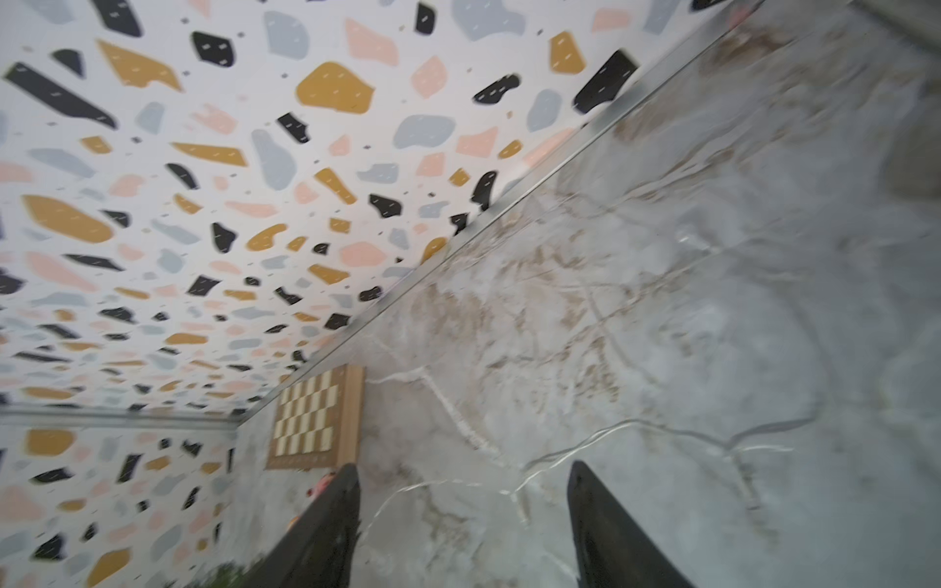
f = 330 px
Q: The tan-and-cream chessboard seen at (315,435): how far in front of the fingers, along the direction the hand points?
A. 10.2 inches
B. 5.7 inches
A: A
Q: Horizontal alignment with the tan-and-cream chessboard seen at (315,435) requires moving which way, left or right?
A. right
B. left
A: B
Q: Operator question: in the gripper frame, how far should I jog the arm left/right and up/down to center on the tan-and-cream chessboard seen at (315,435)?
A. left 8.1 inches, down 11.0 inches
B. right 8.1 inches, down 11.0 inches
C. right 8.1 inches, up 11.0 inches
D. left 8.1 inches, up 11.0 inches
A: A
